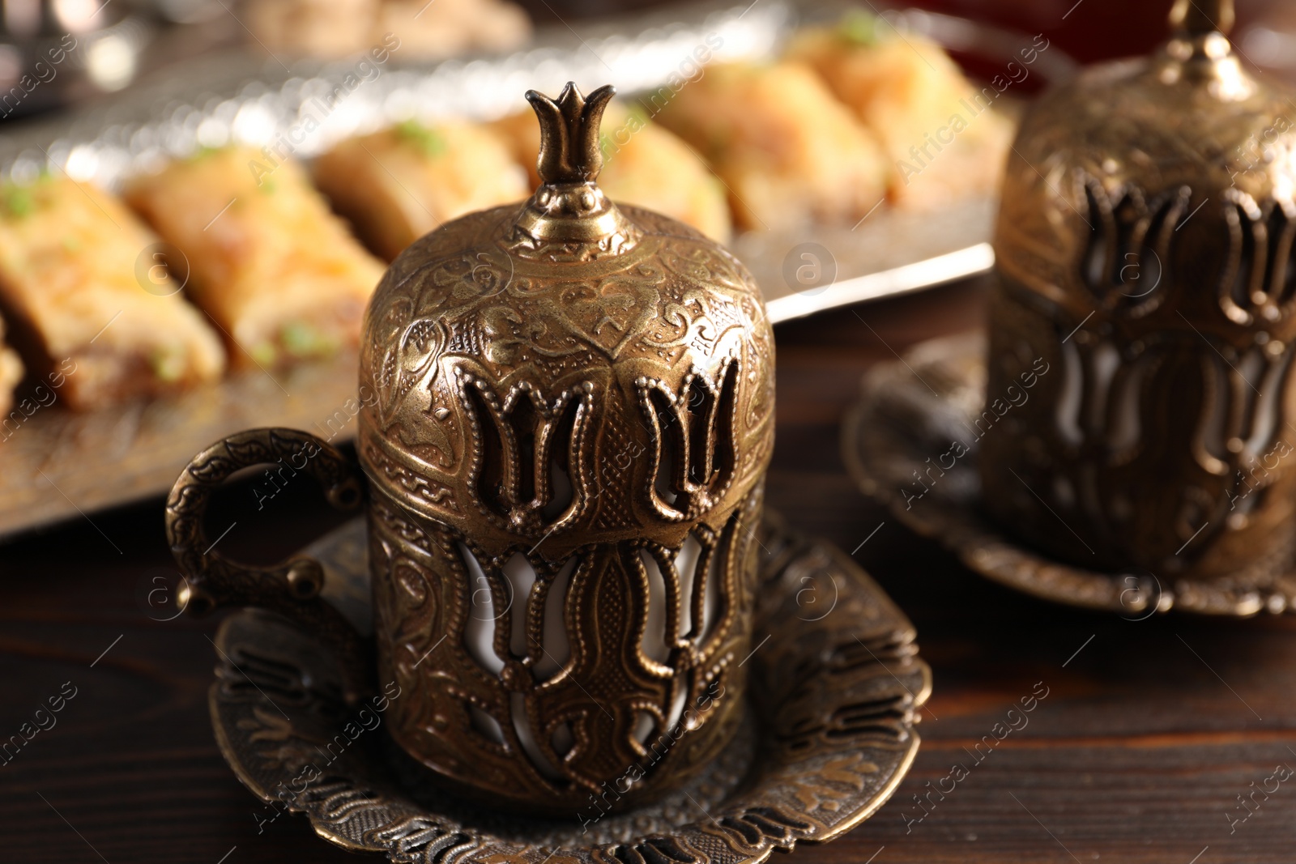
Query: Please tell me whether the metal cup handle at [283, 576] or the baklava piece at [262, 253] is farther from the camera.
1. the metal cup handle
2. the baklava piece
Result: 2. the baklava piece
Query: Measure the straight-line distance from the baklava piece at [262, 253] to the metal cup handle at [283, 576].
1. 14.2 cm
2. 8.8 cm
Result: 1. 14.2 cm
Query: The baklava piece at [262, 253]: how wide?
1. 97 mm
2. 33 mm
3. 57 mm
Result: 2. 33 mm
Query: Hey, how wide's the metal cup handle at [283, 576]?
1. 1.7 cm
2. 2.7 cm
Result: 2. 2.7 cm
